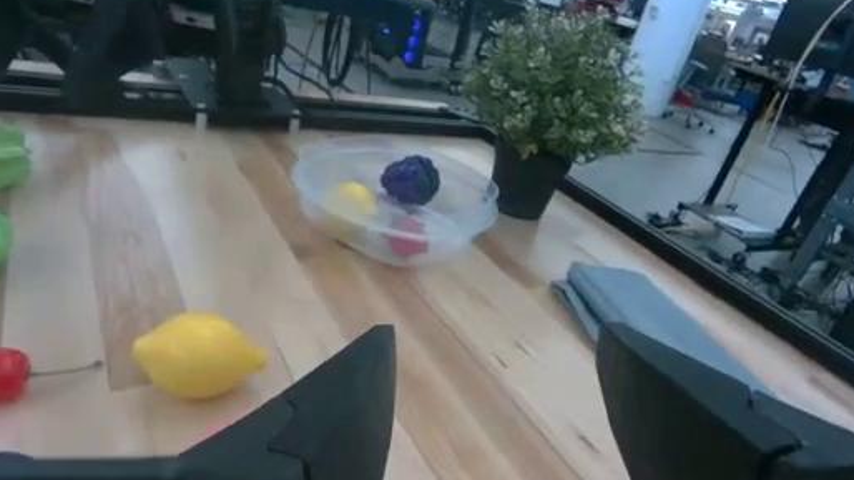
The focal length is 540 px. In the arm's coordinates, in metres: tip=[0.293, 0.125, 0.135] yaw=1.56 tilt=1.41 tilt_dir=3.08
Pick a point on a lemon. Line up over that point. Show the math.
Lemon: at (196, 356)
Going straight down, the gripper lands: below the image
Error right in the image ~ -0.099 m
Error up in the image ~ 0.114 m
Image right, in the arm's axes = (cos(yaw), sin(yaw)) = (cos(1.56), sin(1.56)) = (0.011, 1.000)
Image up, in the arm's axes = (-sin(yaw), cos(yaw)) = (-1.000, 0.011)
Move = error right * image right + error up * image up = -0.099 * (0.011, 1.000) + 0.114 * (-1.000, 0.011) = (-0.115, -0.098) m
New position = tip + move = (0.293, 0.125) + (-0.115, -0.098) = (0.178, 0.027) m
Distance to move = sqrt((-0.115)**2 + (-0.098)**2) = 0.151 m
Lined up to begin with (within 0.02 m)? 0.151 >= 0.02, so no
